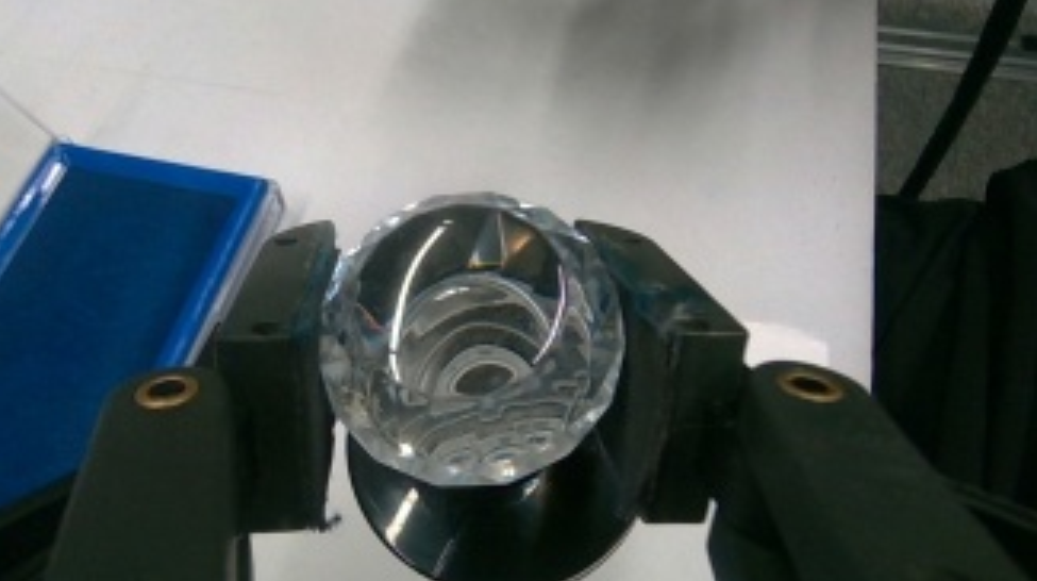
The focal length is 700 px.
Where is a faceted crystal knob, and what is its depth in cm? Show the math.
Pixel: (470, 343)
Endpoints: (473, 196), (473, 483)
Apparent span = 483 - 196 = 287 px
True span ≈ 3.9 cm
Depth = focal length · true span / apparent span = 700 · 3.9 / 287 = 9.5 cm
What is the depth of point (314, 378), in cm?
8.5
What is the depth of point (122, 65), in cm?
28.3
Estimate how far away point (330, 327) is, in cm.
9.0
